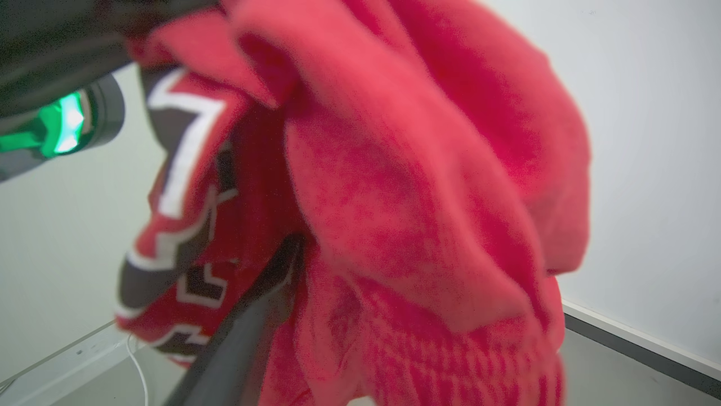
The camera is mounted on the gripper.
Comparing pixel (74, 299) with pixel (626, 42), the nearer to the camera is pixel (626, 42).
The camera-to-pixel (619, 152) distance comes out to 17 in.
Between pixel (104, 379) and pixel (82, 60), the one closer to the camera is pixel (82, 60).
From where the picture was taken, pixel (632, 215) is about 18 in away.
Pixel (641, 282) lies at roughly 20 in from the camera.
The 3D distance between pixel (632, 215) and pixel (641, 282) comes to 6 in.
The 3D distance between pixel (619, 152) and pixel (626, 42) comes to 7 in.
